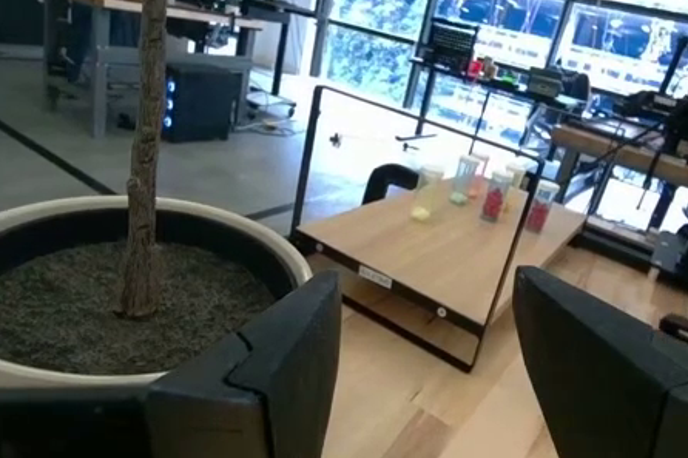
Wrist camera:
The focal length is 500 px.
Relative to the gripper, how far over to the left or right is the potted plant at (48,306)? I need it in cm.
About 13.1 cm to the left.

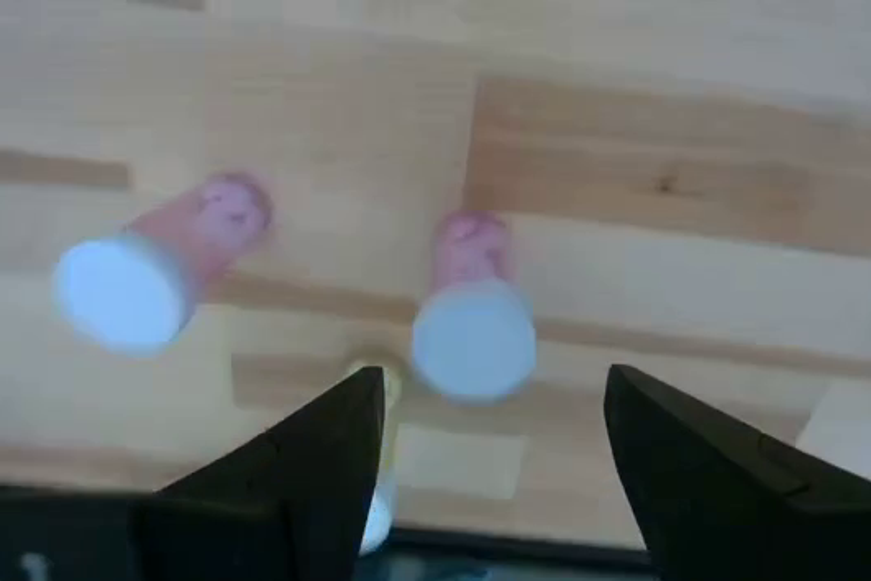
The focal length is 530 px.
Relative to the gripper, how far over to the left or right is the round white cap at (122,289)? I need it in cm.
About 7.5 cm to the left.

